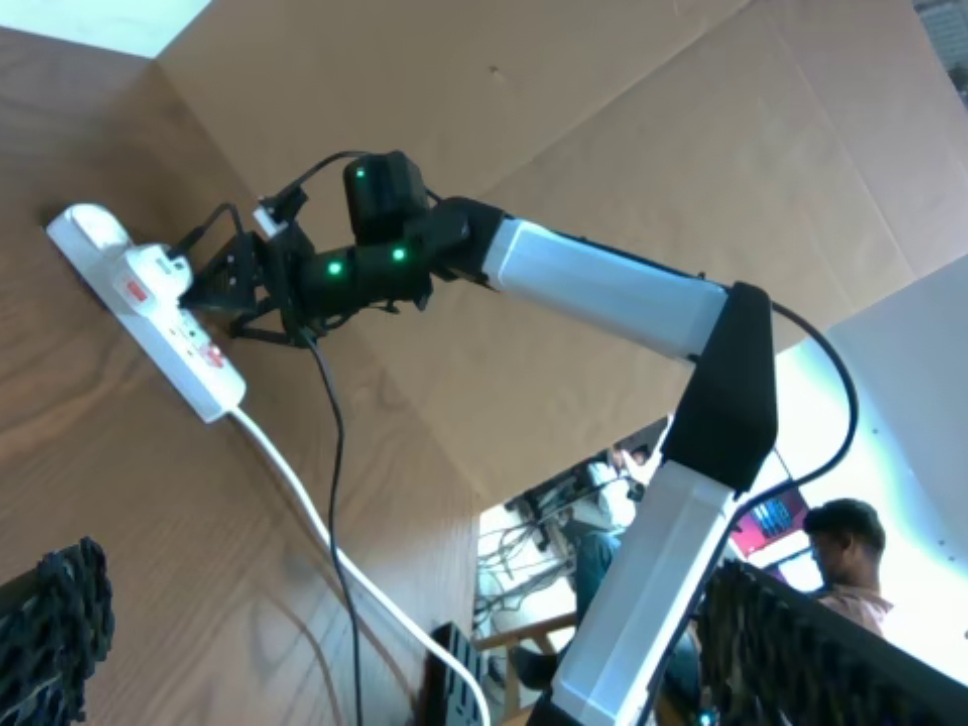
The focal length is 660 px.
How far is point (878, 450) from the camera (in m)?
3.40
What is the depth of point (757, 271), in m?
0.86
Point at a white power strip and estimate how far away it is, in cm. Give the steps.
Position in the image: (87, 232)
Endpoints: (78, 205), (240, 397)
Apparent span = √((240 - 78)² + (397 - 205)²) = 251 px
Actual span ≈ 20.6 cm
Depth = focal length × actual span / apparent span = 660 × 20.6 / 251 = 54.2 cm
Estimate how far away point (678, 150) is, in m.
0.83
